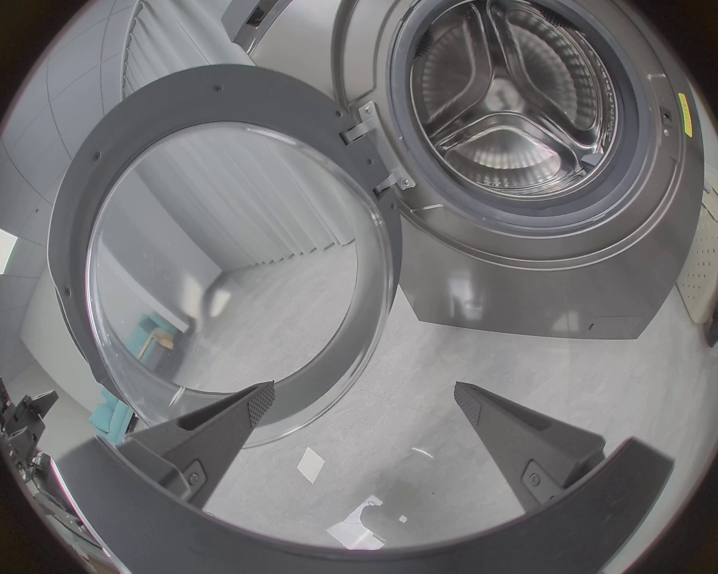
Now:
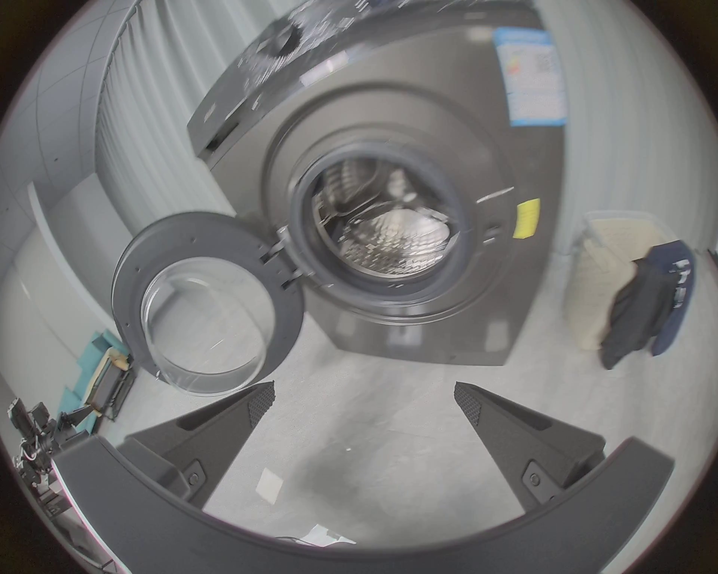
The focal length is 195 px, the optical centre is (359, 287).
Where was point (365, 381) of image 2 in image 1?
[462, 364]
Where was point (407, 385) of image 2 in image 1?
[523, 368]
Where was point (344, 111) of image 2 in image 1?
out of view
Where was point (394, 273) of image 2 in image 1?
[527, 194]
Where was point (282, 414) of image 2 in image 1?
[344, 407]
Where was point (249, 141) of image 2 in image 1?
out of view
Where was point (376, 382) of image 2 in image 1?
[478, 366]
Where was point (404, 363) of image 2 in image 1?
[515, 339]
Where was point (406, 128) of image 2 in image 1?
out of view
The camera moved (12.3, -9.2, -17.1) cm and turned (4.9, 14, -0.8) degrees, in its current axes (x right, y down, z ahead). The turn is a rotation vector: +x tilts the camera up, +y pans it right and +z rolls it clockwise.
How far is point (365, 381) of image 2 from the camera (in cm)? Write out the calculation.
Match in image 1: (462, 364)
Lens distortion: too large to triangulate
Depth by eye ≈ 63.6 cm
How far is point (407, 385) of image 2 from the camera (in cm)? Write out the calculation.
Match in image 1: (523, 368)
Lens distortion: too large to triangulate
Depth by eye ≈ 57.2 cm
